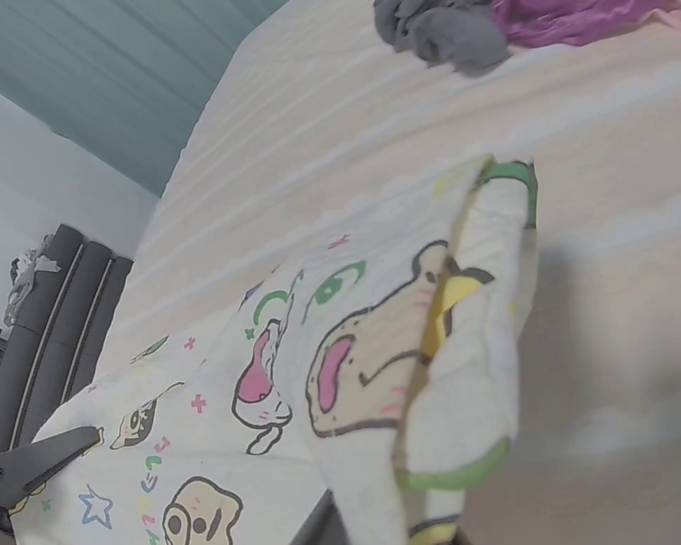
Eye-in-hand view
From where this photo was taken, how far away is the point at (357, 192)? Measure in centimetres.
Roughly 24.7 centimetres.

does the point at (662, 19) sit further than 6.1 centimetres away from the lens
Yes.

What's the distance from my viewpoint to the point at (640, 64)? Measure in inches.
Roughly 5.7 inches.

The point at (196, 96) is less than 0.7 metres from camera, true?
No.

